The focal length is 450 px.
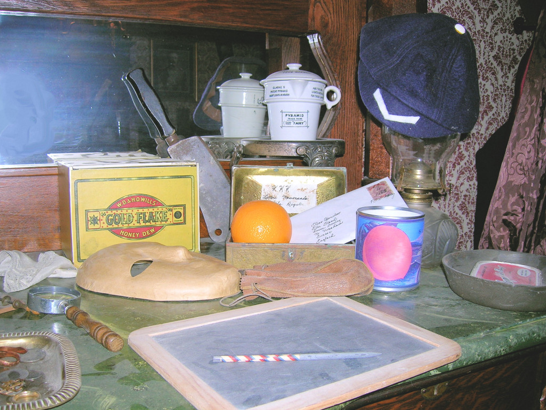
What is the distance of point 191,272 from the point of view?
682 millimetres

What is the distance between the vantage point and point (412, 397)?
58cm

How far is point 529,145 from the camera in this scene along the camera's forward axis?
1025 mm

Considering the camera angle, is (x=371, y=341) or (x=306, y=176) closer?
(x=371, y=341)

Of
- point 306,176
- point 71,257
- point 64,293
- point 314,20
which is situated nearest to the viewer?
point 64,293

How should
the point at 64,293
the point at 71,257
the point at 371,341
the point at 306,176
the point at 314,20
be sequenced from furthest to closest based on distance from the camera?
the point at 314,20 > the point at 306,176 > the point at 71,257 > the point at 64,293 > the point at 371,341

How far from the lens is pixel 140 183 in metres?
0.81

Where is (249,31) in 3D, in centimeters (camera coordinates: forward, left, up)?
(106, 6, 41)

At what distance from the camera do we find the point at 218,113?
1044 mm

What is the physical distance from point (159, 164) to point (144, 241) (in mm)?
143

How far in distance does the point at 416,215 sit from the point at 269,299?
282mm

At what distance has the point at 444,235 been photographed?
0.84m

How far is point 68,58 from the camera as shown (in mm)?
911

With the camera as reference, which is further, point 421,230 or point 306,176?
point 306,176

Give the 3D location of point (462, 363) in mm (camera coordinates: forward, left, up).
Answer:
(542, -228, -190)

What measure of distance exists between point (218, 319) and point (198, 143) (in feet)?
1.52

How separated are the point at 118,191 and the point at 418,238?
1.68ft

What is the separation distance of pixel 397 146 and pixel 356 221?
251 millimetres

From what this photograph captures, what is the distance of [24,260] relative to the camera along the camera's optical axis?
0.76 metres

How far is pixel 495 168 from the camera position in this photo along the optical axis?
136 centimetres

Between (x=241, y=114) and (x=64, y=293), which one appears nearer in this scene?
(x=64, y=293)

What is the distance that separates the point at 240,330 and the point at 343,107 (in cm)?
77

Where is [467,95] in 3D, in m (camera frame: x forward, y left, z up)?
(0.85, -0.37, 0.21)
